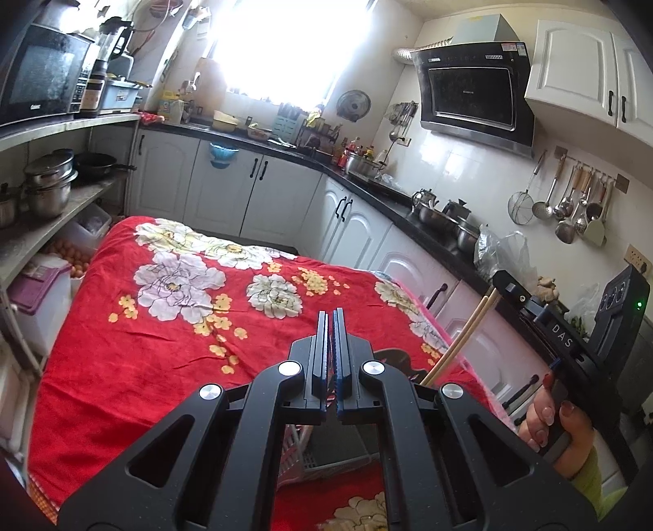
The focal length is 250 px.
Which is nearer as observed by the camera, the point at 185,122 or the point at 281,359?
the point at 281,359

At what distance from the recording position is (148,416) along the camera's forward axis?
178 mm

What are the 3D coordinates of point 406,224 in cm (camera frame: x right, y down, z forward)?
(28.9, -13.2, 87.0)

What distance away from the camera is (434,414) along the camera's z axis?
60 millimetres

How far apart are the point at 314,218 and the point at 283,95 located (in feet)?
3.743

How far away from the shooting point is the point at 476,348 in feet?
1.854

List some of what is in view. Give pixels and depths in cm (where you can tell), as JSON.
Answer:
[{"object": "wall", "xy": [548, 237]}, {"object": "pale slotted basket", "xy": [326, 458]}, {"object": "chopsticks", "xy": [457, 343]}, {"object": "cloth-covered table", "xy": [143, 347], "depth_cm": 24.9}]

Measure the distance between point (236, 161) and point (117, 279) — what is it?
125.0 centimetres

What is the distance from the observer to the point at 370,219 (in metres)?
1.095

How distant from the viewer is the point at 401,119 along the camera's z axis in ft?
5.875

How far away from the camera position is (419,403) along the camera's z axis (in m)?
0.065

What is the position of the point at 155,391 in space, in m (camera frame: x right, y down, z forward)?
(-0.195, 0.149, 0.209)

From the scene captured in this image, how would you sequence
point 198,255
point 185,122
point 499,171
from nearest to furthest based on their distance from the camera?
1. point 198,255
2. point 499,171
3. point 185,122

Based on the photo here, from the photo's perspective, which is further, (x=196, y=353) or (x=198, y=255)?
(x=198, y=255)

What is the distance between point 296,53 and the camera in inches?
62.66

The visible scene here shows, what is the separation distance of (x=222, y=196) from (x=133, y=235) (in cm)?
116.1

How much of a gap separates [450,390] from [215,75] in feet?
7.168

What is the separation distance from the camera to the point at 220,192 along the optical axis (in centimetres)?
143.6
